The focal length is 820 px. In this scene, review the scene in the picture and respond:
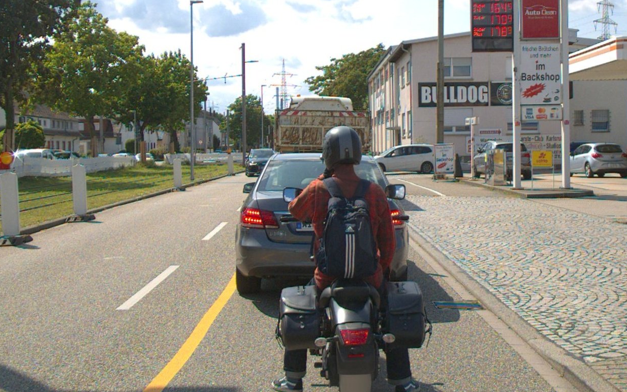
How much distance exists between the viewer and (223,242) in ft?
44.7

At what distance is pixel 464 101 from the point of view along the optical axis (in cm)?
4942

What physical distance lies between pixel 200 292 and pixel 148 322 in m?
1.47

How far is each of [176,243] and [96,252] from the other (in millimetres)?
1305

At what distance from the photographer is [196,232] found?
49.7 feet

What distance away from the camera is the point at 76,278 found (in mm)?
10234

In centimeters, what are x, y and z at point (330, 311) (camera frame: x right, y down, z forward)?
(10, 62, 466)

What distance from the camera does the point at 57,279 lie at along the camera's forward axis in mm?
10161

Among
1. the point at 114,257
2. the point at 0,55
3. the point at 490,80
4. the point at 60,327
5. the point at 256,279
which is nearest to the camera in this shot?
the point at 60,327

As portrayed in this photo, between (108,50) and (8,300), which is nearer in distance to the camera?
(8,300)

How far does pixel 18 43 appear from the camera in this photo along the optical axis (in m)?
42.1

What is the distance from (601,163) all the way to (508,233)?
23.0 m

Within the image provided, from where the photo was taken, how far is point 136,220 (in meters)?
18.2

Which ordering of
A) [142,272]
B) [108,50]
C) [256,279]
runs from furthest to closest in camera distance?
1. [108,50]
2. [142,272]
3. [256,279]

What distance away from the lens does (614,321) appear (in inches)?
282

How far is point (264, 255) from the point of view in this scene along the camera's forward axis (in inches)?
311

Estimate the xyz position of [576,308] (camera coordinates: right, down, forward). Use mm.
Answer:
(2492, 1011, 7747)

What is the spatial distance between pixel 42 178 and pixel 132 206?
22.5 meters

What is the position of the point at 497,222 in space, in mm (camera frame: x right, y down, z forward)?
(3676, 506, 16370)

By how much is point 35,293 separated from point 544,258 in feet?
21.2

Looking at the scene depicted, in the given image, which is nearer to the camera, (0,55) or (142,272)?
(142,272)

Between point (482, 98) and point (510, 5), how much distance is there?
24504 millimetres

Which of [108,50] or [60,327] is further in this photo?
[108,50]
